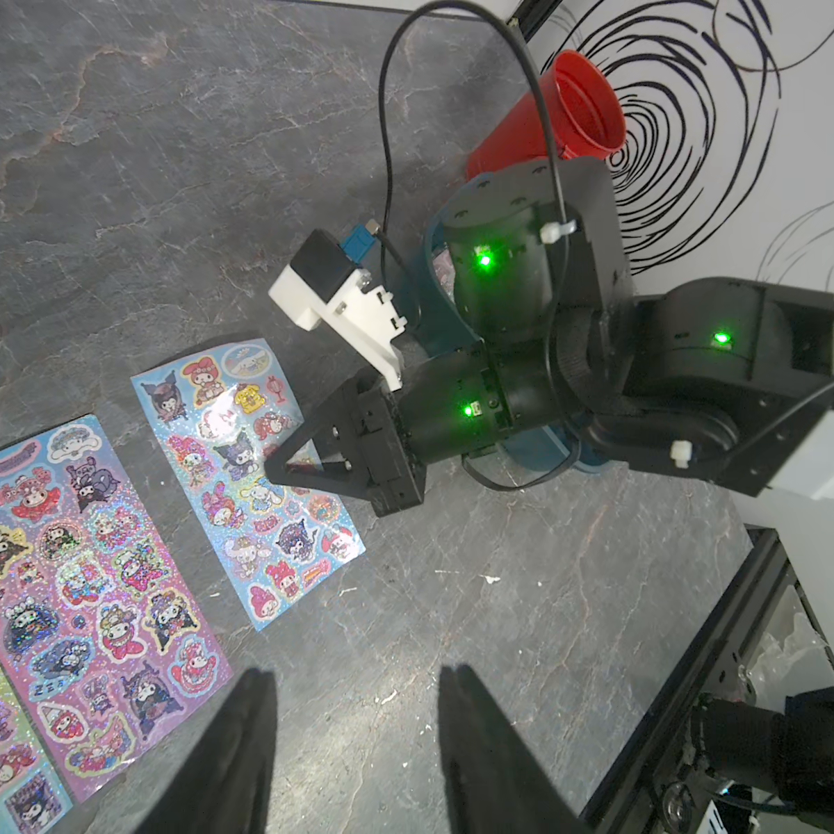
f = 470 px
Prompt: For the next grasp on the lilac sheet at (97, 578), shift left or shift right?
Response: left

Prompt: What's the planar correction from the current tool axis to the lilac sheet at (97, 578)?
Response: left by 0.143 metres, then down by 0.101 metres

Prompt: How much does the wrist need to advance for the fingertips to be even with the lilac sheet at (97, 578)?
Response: approx. 0.132 metres

